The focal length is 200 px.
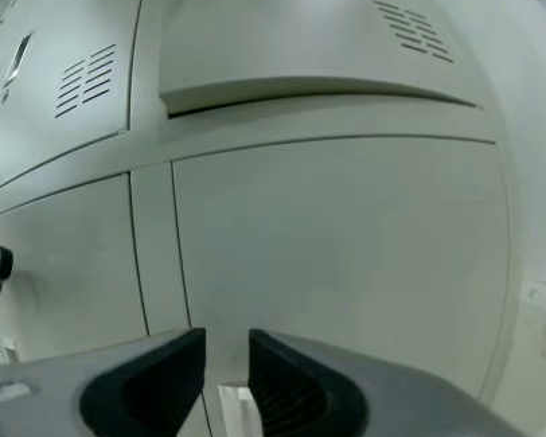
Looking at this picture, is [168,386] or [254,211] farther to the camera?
[254,211]

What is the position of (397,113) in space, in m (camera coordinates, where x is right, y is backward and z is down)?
(0.086, -0.125, -0.070)

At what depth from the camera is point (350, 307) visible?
11.7 centimetres

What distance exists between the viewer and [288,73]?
0.106 m

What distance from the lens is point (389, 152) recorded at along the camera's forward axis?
123 mm

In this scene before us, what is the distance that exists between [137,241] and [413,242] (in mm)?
174

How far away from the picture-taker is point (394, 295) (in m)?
0.119

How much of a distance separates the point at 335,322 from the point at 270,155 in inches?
4.16

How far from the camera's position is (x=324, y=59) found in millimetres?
111

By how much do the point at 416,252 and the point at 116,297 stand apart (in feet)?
0.654

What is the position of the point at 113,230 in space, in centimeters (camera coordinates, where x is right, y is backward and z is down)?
(-10.4, -10.8, 0.7)

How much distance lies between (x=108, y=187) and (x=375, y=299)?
0.188 metres

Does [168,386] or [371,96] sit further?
[371,96]

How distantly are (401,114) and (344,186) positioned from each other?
0.069m

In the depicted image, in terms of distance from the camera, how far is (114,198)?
0.109 meters

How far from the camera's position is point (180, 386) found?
0.076 m

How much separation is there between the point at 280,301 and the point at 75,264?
149 millimetres

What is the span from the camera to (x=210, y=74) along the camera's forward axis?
3.93 inches

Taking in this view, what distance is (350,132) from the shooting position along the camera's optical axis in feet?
0.399

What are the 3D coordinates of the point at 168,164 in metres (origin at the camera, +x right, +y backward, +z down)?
(-0.063, -0.113, -0.034)
